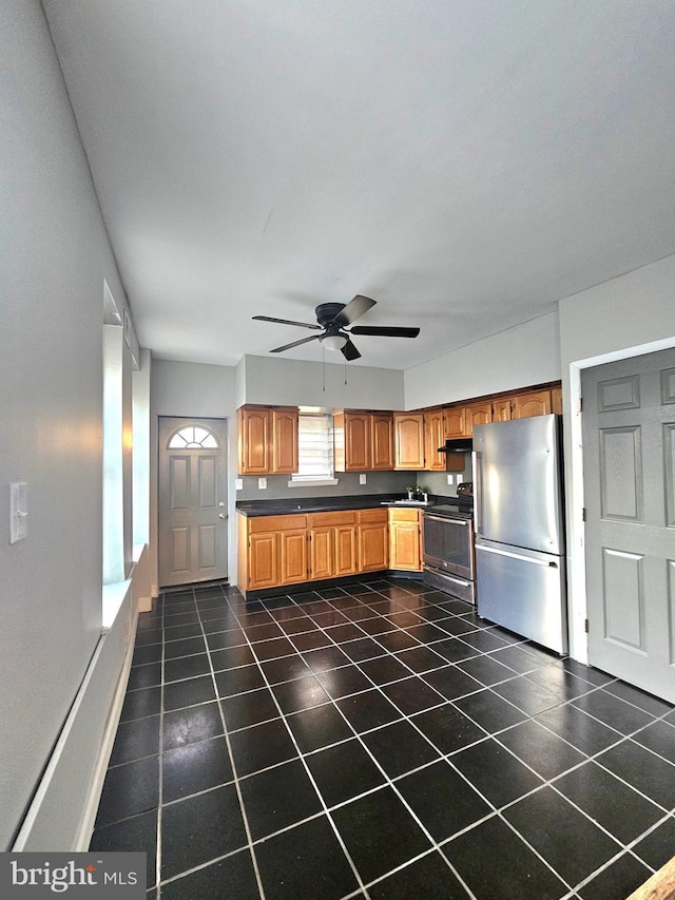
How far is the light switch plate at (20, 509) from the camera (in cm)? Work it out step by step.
Endpoints: (18, 482), (18, 542)
Physical span ≈ 14.0 cm
Span in pixels = 542 - 482 = 60 px
Focal length ≈ 390 px
Distance = focal length · physical span / span in pixels = 390 · 14.0 / 60 = 91.0 cm
